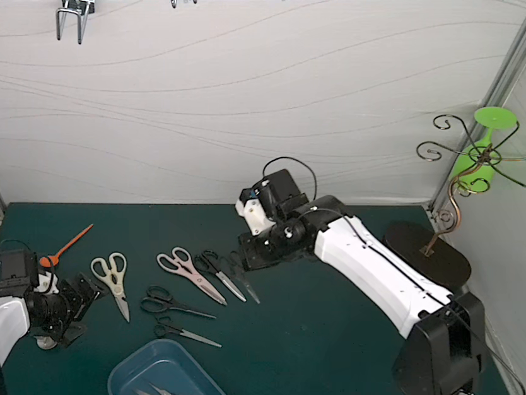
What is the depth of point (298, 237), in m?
0.657
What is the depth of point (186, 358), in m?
0.890
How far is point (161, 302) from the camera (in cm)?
104.5
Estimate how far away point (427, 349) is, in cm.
50.8
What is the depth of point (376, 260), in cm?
59.2
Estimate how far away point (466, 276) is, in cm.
107.0
